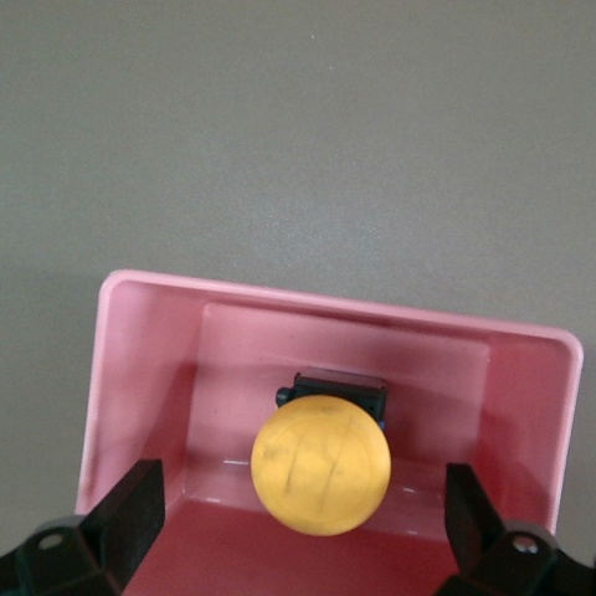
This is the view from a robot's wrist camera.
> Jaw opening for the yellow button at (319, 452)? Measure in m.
Approximately 0.038 m.
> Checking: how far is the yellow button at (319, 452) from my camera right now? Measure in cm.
The camera is 12.9 cm from the yellow button at (319, 452).
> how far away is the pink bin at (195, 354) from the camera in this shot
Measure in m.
Close to 0.211 m.
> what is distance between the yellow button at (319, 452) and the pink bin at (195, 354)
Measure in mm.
They're about 102 mm apart.
